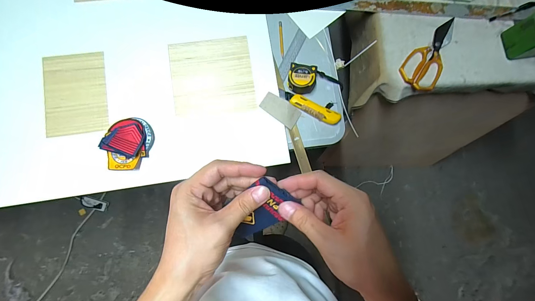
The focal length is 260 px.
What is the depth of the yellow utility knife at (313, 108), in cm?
63.7
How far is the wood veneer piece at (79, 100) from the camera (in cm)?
61.3
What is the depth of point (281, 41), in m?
0.669
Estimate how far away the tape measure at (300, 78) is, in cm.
63.0
